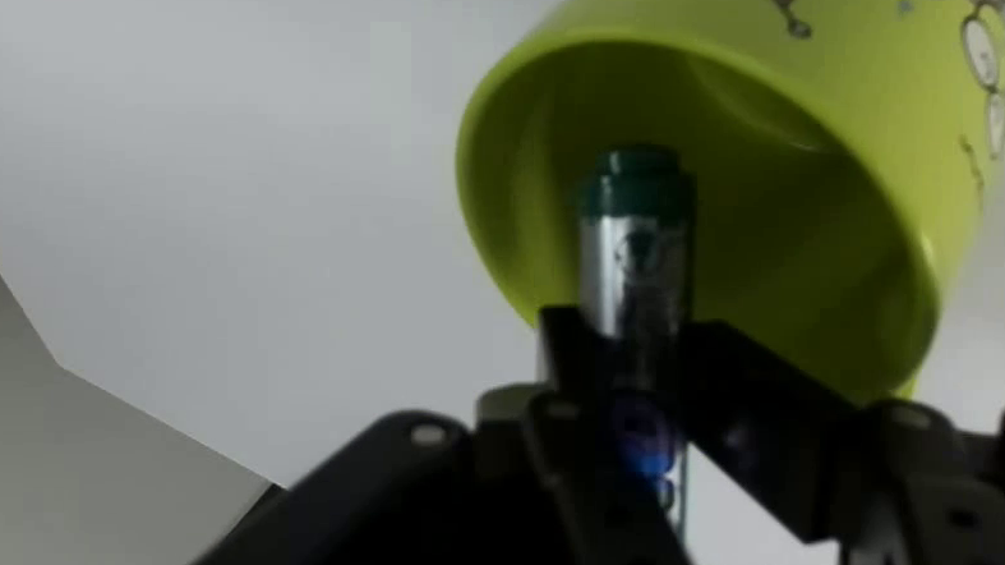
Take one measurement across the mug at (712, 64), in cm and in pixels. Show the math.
Actual size ≈ 7.5 cm
Endpoints: (556, 11), (997, 161)
Size in pixels = √((997 − 556)² + (161 − 11)²) = 466 px
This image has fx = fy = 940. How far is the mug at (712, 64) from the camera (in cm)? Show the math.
Depth = focal length × actual size / size in pixels = 940 × 7.5 / 466 = 15.1 cm
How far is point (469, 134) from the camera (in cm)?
16.2
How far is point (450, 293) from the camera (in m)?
0.39
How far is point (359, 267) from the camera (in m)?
0.41
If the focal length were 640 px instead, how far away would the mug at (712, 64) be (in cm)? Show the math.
Depth = focal length × actual size / size in pixels = 640 × 7.5 / 466 = 10.3 cm
